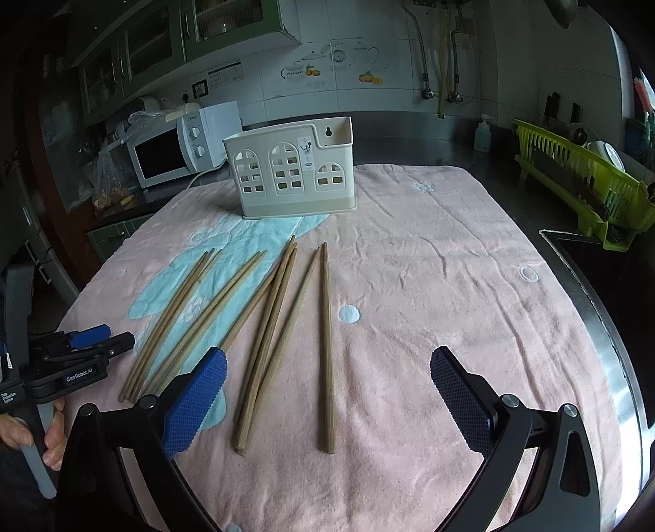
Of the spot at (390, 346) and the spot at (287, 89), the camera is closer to the spot at (390, 346).
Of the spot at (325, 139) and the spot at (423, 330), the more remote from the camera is the spot at (325, 139).
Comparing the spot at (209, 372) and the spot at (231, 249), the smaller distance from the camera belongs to the spot at (209, 372).
